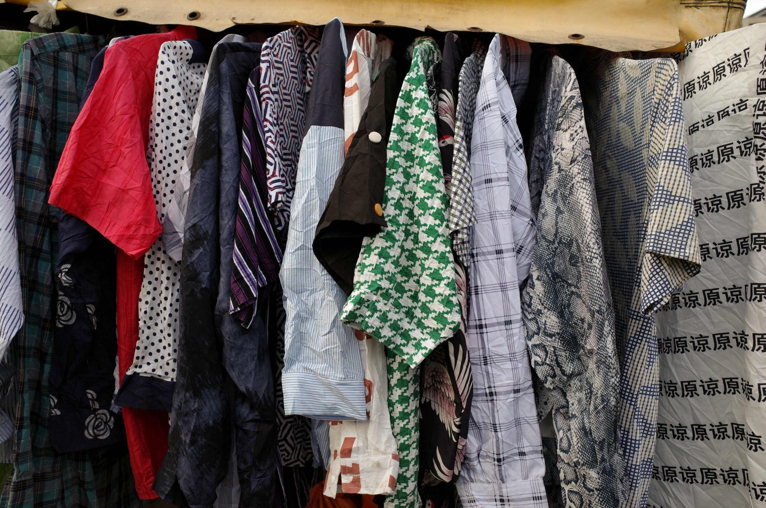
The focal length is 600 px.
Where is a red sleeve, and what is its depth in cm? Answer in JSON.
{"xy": [110, 160], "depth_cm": 86.8}
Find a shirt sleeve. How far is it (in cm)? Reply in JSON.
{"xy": [670, 208], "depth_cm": 78.9}
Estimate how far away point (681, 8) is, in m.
0.970
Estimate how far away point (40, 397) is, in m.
0.903
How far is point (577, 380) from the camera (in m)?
0.839
